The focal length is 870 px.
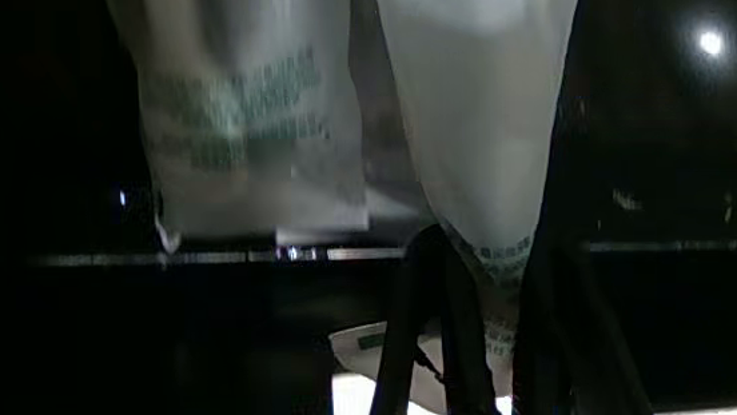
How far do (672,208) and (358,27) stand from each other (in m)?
0.094

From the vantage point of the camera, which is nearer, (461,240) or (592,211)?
(461,240)

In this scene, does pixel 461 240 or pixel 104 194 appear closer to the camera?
pixel 461 240

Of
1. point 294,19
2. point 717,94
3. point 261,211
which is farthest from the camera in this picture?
point 717,94

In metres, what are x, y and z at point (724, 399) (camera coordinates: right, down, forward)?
(0.071, 0.038, 0.166)

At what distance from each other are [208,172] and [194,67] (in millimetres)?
19

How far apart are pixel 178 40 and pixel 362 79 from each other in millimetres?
29

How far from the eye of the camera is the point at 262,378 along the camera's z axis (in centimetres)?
15.6

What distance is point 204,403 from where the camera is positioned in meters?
0.151

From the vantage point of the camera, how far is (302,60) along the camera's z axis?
13.1 centimetres

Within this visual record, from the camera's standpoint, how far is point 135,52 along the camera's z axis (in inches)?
5.10

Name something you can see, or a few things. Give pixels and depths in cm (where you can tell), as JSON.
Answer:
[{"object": "green-printed packet", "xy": [231, 79], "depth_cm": 12.9}, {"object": "white packet", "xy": [481, 39]}, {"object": "box", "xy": [71, 370], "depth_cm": 15.4}]

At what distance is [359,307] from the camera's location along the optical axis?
0.557 feet

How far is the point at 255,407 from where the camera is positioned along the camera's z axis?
15.2 centimetres

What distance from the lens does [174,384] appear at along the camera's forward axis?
15.4 cm

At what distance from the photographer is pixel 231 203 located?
0.145 metres

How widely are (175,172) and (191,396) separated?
41mm

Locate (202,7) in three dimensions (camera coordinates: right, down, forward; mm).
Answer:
(-22, -27, 122)
